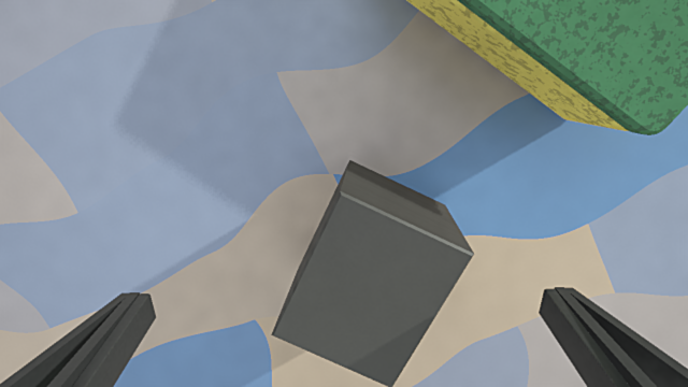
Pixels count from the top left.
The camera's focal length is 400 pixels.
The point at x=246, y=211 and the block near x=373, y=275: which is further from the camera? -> point at x=246, y=211
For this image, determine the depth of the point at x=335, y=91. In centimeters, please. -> 12
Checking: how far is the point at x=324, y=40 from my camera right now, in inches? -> 4
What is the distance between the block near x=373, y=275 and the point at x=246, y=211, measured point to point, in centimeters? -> 6
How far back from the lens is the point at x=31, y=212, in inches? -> 5
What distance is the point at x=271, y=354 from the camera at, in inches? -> 6
